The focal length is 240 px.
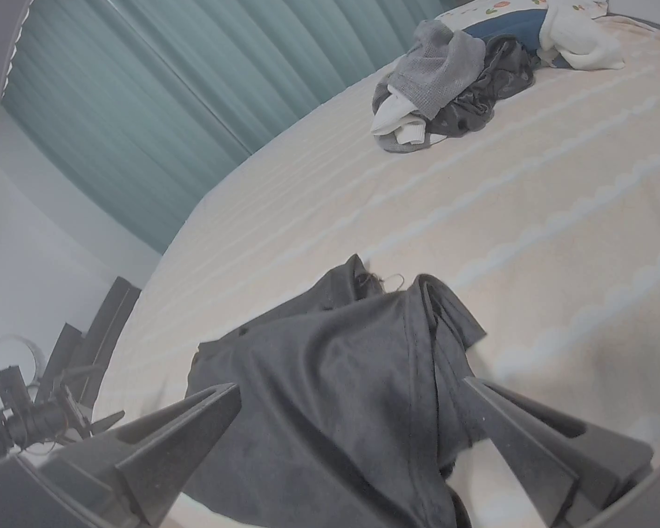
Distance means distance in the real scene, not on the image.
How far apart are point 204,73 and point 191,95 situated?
177 millimetres

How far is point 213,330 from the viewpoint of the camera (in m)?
0.358

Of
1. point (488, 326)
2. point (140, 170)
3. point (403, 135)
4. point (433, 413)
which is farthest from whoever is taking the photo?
point (140, 170)

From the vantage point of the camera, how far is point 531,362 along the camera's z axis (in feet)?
0.363

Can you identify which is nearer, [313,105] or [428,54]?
[428,54]

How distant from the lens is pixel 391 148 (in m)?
0.339

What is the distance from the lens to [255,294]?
0.343 metres

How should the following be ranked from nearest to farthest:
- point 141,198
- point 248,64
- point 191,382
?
point 191,382
point 248,64
point 141,198

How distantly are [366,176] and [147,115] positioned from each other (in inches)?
75.12

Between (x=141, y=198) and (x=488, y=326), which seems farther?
(x=141, y=198)

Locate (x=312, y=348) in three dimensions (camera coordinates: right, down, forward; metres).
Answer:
(-0.014, 0.064, 0.178)

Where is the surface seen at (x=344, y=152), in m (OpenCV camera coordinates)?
(0.028, -0.223, 0.461)

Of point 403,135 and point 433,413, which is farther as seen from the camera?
point 403,135

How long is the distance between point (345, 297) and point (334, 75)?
1.522 metres

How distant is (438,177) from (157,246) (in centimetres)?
279.2

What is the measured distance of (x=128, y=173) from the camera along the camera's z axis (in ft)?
5.377

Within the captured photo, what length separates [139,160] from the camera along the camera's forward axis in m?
1.564

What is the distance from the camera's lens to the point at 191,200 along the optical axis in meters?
1.875

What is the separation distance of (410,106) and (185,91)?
1701mm

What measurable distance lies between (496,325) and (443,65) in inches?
11.95

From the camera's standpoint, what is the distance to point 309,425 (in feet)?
0.482

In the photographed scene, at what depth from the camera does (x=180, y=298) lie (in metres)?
0.550

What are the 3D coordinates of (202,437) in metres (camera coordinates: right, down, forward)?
(-0.043, 0.057, 0.065)
